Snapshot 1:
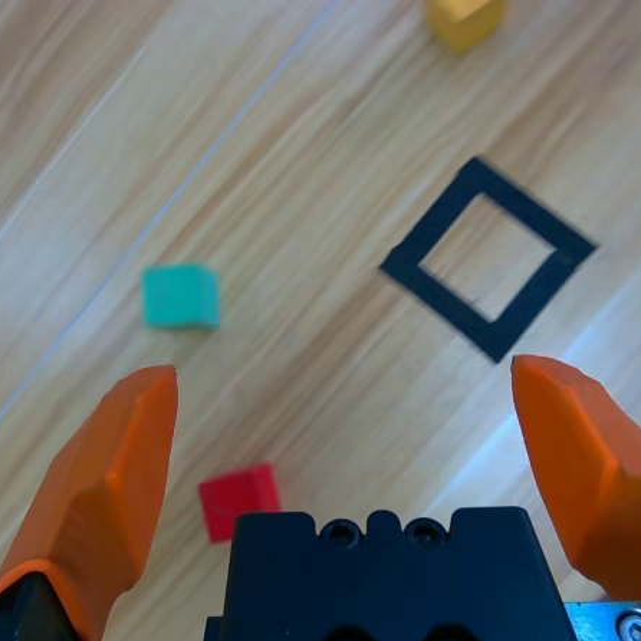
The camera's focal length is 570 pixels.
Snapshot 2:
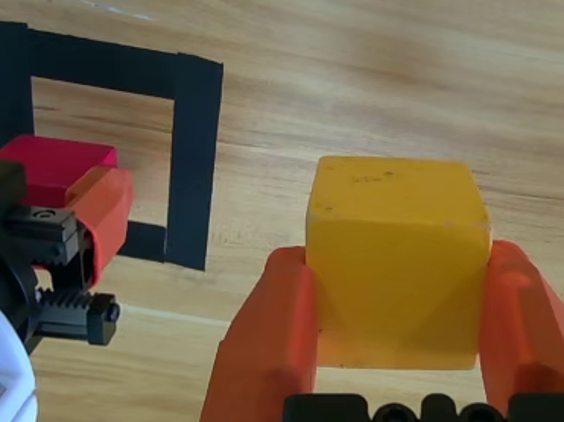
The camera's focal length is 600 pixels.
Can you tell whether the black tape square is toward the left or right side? left
